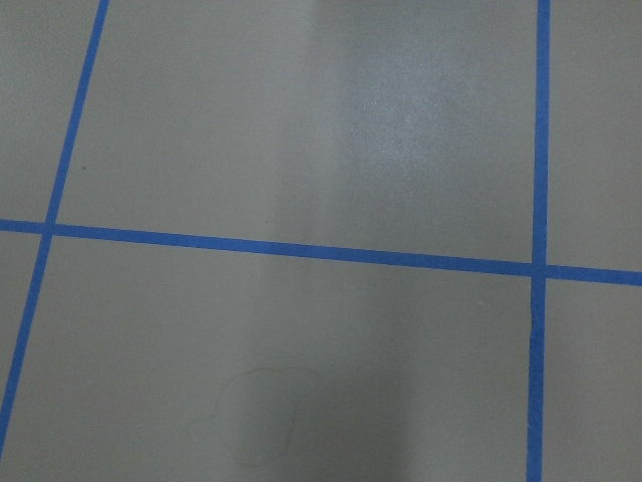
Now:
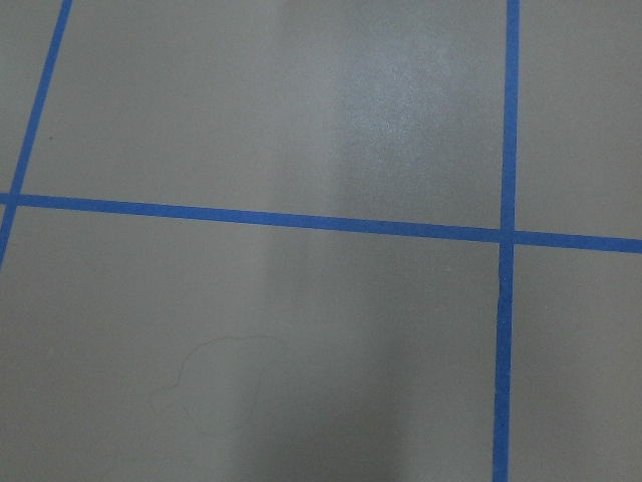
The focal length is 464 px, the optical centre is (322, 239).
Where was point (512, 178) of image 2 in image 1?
[543, 211]
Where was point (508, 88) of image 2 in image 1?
[538, 120]
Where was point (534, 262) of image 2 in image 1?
[566, 296]
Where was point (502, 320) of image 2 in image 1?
[534, 355]
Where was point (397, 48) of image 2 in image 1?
[427, 79]
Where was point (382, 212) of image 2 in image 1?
[414, 245]
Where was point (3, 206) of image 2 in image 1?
[39, 235]
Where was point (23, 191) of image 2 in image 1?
[58, 221]
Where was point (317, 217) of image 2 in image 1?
[349, 249]
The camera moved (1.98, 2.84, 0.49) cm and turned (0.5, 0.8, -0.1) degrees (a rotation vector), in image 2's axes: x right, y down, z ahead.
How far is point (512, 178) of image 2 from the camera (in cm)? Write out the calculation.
In image 1: (543, 211)
Lens distortion: small
With the camera's turn undone = (543, 211) rotated by (-0.5, -0.8, 0.1) degrees = (535, 216)
Disparity in y = 216 - 178 = 38 px
Pixels from centre = 216 - 239 = -23 px
Depth = (focal length * move down - pixels from centre * move ahead) / disparity = (464 * 2.84 - (-23) * 0.49) / 38 = (1317.76 - (-11.27)) / 38 = 1329.03 / 38 = 35.0 cm
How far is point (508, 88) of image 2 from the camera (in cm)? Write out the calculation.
In image 1: (538, 120)
Lens distortion: small
With the camera's turn undone = (538, 120) rotated by (-0.5, -0.8, 0.1) degrees = (530, 125)
Disparity in y = 125 - 88 = 37 px
Pixels from centre = 125 - 239 = -114 px
Depth = (focal length * move down - pixels from centre * move ahead) / disparity = (464 * 2.84 - (-114) * 0.49) / 37 = (1317.76 - (-55.86)) / 37 = 1373.62 / 37 = 37.1 cm
